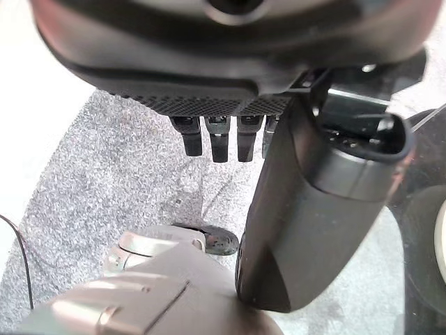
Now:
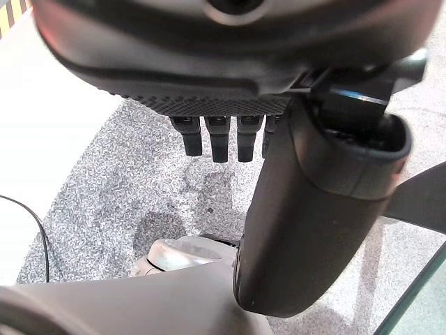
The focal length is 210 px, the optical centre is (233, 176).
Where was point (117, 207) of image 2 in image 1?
[88, 207]
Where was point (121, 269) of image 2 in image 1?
[99, 263]
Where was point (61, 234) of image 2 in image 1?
[38, 238]
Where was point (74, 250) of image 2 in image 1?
[51, 250]
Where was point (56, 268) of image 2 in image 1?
[37, 269]
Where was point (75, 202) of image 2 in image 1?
[47, 206]
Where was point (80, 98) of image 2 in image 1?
[41, 106]
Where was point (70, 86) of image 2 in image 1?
[30, 95]
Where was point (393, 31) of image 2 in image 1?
on the gripper
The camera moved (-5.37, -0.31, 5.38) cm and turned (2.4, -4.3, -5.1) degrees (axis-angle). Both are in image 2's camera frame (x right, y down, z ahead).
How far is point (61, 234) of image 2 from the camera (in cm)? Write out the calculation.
Match in image 1: (38, 238)
Lens distortion: small
Corrected for the turn = (38, 238) rotated by (-2.4, 4.3, 5.1) degrees = (59, 227)
Shift in y = 227 - 234 = -7 px, too small to triangulate
Estimated depth: about 44.8 cm
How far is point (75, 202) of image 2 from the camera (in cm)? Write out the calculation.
Match in image 1: (47, 206)
Lens distortion: small
Corrected for the turn = (47, 206) rotated by (-2.4, 4.3, 5.1) degrees = (70, 198)
Shift in x = 70 - 75 = -5 px, too small to triangulate
Estimated depth: about 46.6 cm
